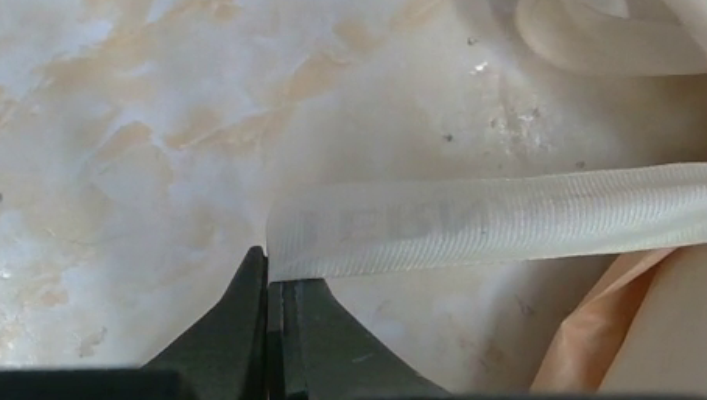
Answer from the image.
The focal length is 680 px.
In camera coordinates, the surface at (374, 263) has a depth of 13.7 cm.
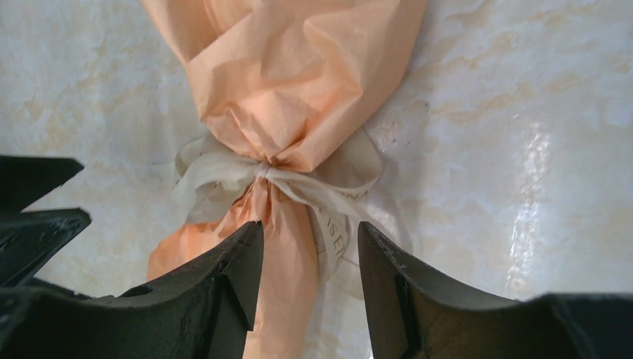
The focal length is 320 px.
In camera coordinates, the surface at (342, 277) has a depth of 27.2 cm.
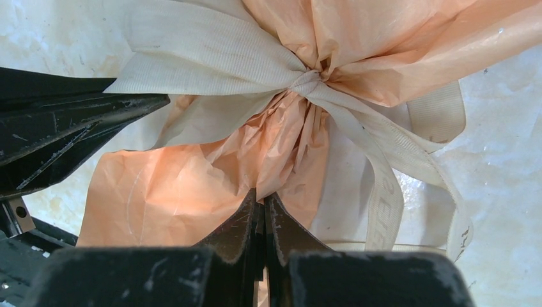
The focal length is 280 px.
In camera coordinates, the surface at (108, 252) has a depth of 3.3 cm.
